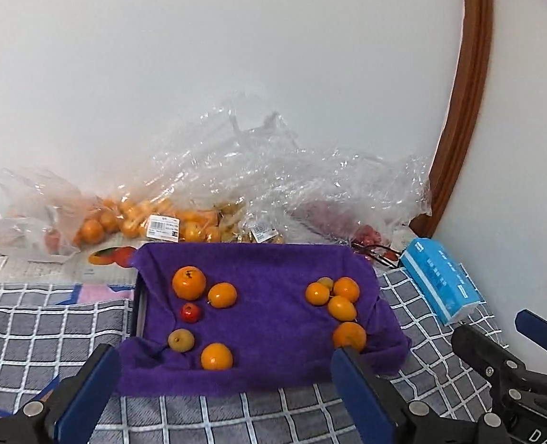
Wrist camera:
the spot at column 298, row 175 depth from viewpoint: 45 cm
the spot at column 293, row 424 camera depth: 25 cm
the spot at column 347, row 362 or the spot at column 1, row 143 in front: The spot at column 347, row 362
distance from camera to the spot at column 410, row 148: 63 cm
